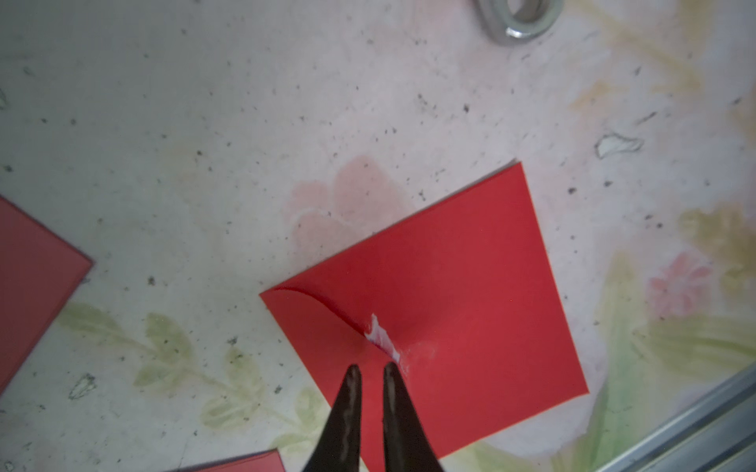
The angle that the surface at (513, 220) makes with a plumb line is 89°.
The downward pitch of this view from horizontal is 73°.
